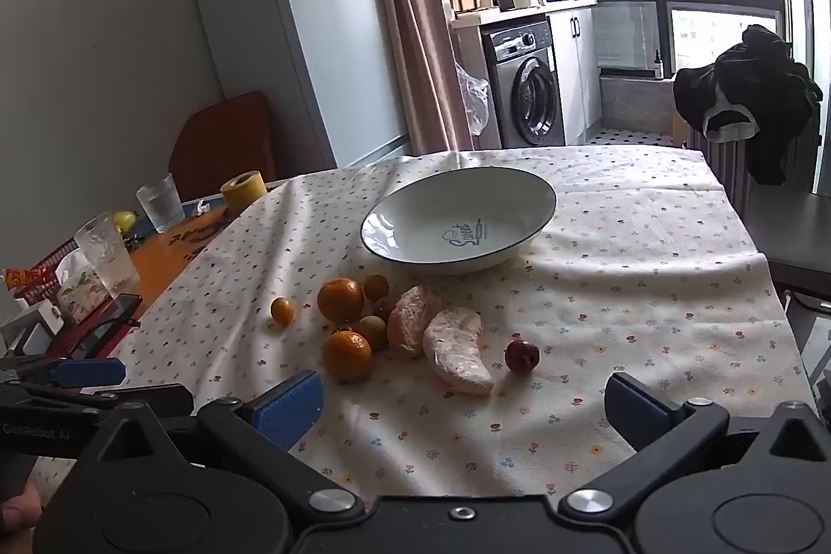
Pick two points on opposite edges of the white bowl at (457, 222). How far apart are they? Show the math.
True size ≈ 20.2 cm
Edge pixels: (362, 241), (556, 202)
Size in pixels = √((556 - 362)² + (241 - 202)²) = 198 px
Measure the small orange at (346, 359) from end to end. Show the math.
True size ≈ 3.9 cm
Edge pixels: (346, 331), (346, 381)
Size in pixels = 381 - 331 = 50 px
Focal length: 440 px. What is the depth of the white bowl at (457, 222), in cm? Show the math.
Depth = focal length · true size / size in pixels = 440 · 20.2 / 198 = 44.9 cm
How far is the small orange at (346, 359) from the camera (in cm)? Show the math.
Depth = focal length · true size / size in pixels = 440 · 3.9 / 50 = 34.3 cm
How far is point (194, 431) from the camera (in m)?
0.074
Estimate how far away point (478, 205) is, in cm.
51.3
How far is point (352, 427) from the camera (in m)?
0.287
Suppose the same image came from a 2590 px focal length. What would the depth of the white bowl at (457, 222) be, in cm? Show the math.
Depth = focal length · true size / size in pixels = 2590 · 20.2 / 198 = 264.2 cm
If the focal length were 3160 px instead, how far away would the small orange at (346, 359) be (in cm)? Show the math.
Depth = focal length · true size / size in pixels = 3160 · 3.9 / 50 = 246.5 cm
